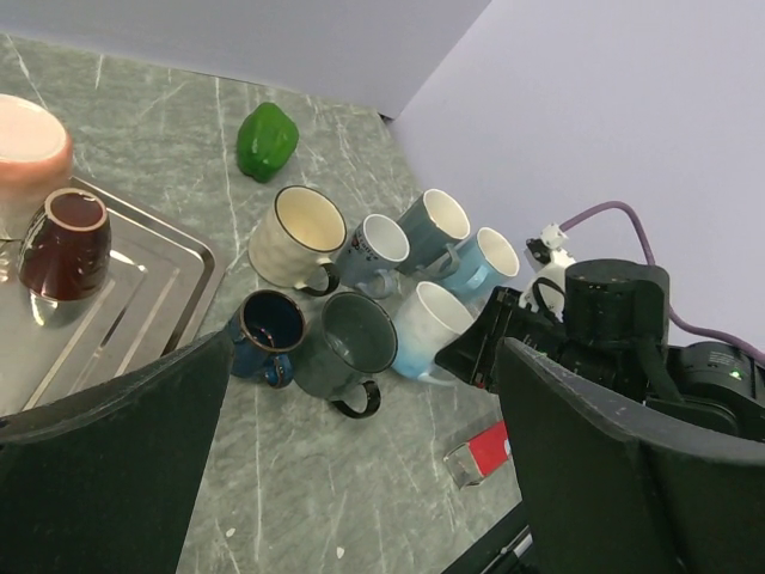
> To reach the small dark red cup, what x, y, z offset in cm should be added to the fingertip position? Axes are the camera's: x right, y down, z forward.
[-23.3, -5.4, 20.4]
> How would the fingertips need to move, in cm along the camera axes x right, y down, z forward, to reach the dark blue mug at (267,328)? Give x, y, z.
[-10.8, 2.0, 31.8]
